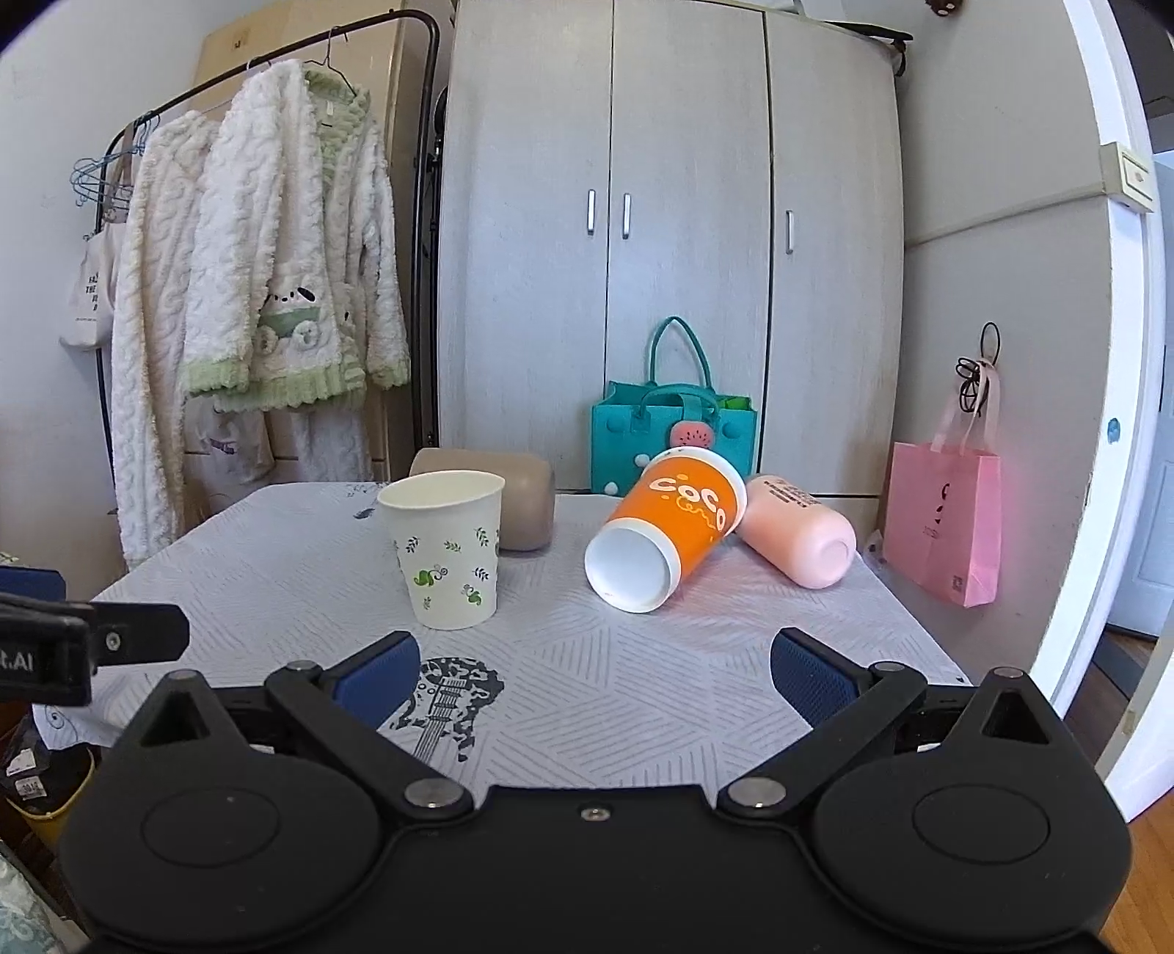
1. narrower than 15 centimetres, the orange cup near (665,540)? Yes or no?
Yes.
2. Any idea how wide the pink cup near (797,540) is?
5.6 centimetres.
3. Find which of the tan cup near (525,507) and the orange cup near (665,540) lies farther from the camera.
The tan cup.
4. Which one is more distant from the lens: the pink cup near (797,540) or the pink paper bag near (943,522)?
The pink paper bag.
